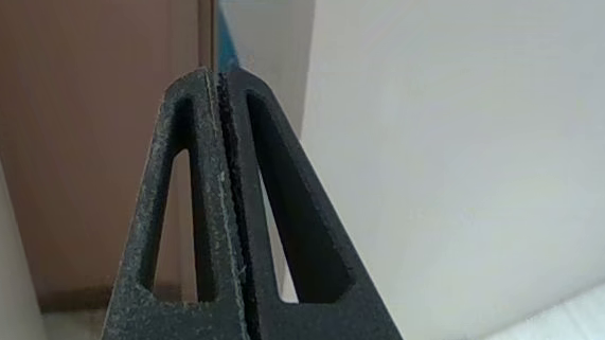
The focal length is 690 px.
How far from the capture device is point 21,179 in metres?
0.988

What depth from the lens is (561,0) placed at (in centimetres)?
74.8

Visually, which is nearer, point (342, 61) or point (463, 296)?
point (342, 61)

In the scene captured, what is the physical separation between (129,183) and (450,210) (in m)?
0.467

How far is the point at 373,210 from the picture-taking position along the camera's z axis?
2.703 feet

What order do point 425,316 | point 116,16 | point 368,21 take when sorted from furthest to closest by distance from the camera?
point 425,316, point 116,16, point 368,21

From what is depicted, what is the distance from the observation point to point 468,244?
986mm

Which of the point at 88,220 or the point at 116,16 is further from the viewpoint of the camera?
the point at 88,220

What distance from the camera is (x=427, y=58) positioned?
70.5 cm

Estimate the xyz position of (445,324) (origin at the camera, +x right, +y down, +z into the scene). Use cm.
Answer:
(20.2, 22.7, 111.0)

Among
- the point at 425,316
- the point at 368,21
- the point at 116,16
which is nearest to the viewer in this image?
the point at 368,21

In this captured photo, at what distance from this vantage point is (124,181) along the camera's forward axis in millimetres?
1050

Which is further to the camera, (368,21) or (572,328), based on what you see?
(572,328)

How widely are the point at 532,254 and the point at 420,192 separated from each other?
0.329 metres

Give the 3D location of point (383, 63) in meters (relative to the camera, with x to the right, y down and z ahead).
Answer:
(0.072, -0.101, 0.677)

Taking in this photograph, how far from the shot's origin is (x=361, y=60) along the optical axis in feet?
2.172

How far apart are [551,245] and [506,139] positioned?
1.026 ft

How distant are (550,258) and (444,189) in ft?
1.146

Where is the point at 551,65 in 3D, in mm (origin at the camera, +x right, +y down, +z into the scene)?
(261, -115, 813)

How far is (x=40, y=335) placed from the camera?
1.019 metres

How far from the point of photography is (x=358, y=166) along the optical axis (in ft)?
2.488

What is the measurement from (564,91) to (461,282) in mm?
320

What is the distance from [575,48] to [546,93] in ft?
0.192
